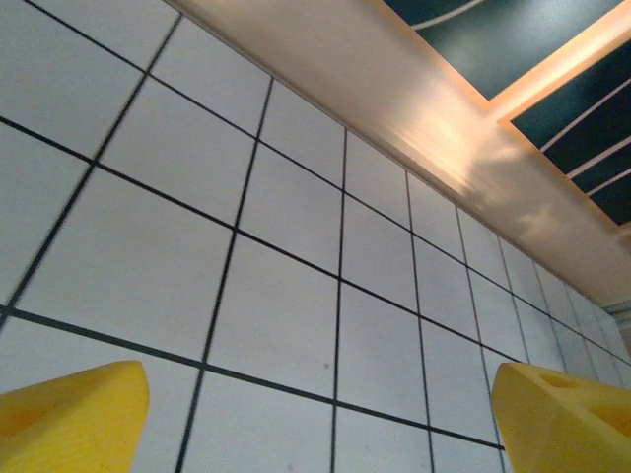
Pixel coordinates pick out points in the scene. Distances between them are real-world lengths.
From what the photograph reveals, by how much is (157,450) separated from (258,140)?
0.248 m

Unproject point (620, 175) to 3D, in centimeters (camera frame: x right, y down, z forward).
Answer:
(42.2, -8.7, 53.1)

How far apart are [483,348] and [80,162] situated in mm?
410

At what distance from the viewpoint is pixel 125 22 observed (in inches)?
12.20

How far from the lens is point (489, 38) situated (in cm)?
39.3

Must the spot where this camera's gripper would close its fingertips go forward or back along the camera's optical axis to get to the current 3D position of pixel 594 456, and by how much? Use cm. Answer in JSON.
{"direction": "back", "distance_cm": 3.3}

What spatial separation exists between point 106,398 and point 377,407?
0.251 m

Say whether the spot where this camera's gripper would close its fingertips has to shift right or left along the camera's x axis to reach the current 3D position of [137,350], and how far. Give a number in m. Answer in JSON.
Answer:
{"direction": "left", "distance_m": 0.096}

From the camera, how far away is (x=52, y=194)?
0.713 feet

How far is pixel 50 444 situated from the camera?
6.1 cm

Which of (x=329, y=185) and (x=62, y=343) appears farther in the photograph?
(x=329, y=185)

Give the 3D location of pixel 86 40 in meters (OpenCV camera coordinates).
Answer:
(-0.164, -0.143, 0.278)

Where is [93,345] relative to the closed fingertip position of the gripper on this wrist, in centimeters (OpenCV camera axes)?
(-11.3, 2.0, 10.3)

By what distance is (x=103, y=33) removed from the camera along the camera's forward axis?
29.1 centimetres

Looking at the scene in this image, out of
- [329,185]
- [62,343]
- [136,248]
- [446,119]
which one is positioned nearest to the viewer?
[62,343]

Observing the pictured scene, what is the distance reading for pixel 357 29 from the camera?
0.387 meters

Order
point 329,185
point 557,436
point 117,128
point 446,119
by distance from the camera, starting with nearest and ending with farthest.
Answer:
point 557,436 < point 117,128 < point 329,185 < point 446,119

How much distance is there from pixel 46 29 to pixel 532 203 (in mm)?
598

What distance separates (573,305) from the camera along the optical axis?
651 millimetres

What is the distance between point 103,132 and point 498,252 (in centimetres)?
51.1

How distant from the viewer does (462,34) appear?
39.1 cm

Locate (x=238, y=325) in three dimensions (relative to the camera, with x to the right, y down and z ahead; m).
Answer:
(-0.049, 0.056, 0.252)

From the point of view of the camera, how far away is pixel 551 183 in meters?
0.543

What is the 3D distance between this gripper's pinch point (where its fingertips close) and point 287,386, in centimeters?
17.3

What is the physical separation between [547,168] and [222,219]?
0.460 m

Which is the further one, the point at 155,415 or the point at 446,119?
the point at 446,119

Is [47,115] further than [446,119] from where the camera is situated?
No
